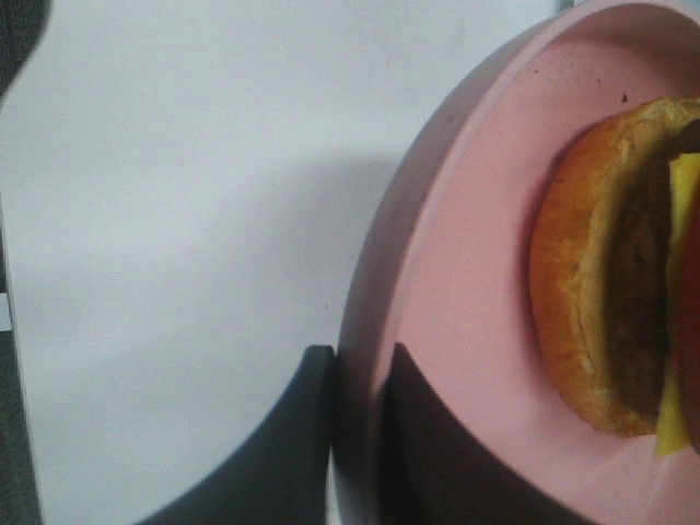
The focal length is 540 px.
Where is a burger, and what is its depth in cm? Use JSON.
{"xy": [590, 295], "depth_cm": 14.6}
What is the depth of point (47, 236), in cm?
22.1
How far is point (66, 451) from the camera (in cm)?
23.8
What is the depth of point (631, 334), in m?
0.142
